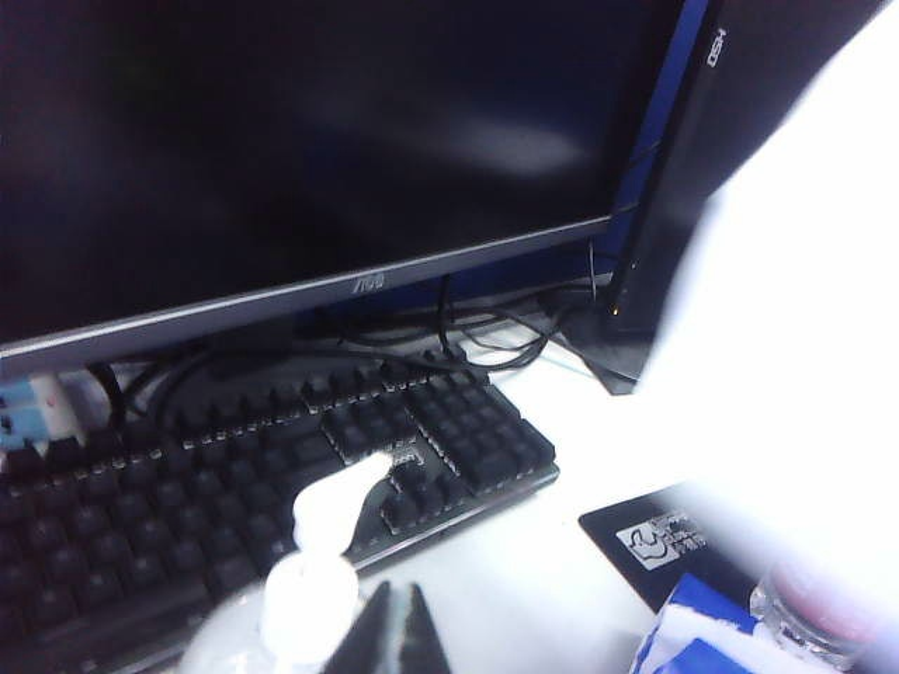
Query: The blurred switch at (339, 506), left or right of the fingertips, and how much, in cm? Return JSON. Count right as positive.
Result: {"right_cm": -2.9}
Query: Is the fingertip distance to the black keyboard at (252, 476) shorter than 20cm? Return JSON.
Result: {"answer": false}
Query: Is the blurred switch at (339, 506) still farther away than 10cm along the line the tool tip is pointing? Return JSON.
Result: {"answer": false}
